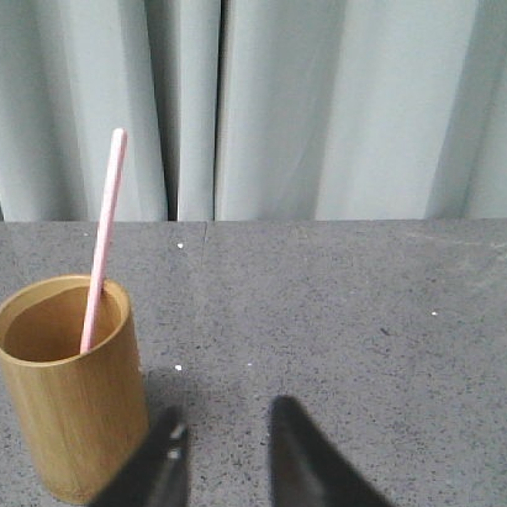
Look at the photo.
To line the gripper up with the pale pink chopstick, it needs to move 6.8cm left.
The remaining forward travel before the fingers are even with the bamboo holder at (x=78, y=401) is 19.2cm.
The camera sees the pale pink chopstick at a depth of 36.5cm.
For alignment with the bamboo holder, the direction of travel is left.
